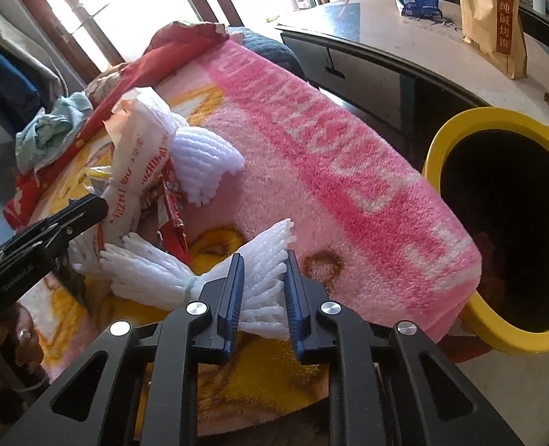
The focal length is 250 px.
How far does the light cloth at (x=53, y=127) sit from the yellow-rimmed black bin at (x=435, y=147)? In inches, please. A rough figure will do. 30
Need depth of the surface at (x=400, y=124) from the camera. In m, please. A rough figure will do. 0.62
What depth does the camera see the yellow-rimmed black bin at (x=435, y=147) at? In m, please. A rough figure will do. 0.20
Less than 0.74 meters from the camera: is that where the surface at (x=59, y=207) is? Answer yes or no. yes
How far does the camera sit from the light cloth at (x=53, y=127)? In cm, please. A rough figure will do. 41
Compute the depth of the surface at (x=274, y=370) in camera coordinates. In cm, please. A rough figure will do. 12
